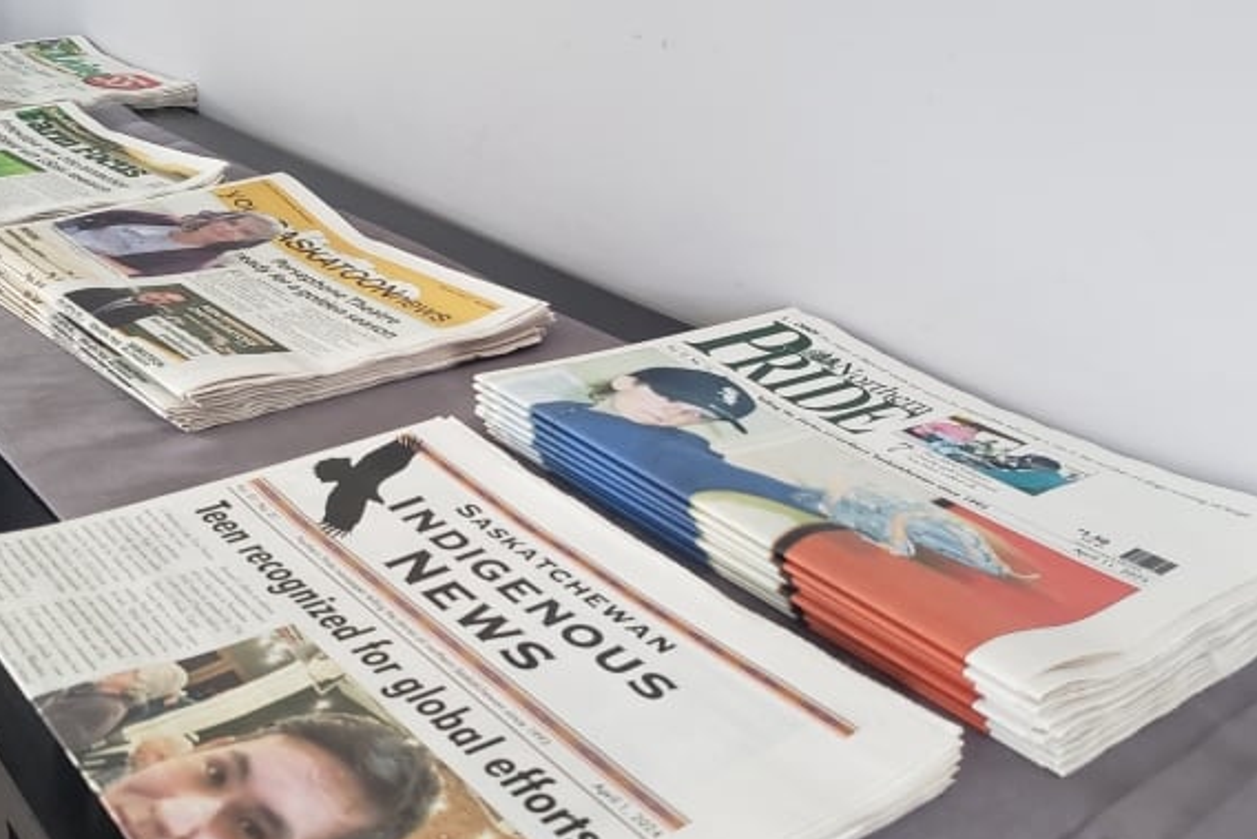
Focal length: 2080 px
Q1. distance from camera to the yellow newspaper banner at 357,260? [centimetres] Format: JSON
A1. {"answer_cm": 126.5}

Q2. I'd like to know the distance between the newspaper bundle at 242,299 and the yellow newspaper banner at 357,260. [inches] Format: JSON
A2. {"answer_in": 4.3}

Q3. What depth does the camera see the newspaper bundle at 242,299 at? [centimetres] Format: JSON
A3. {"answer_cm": 118.0}

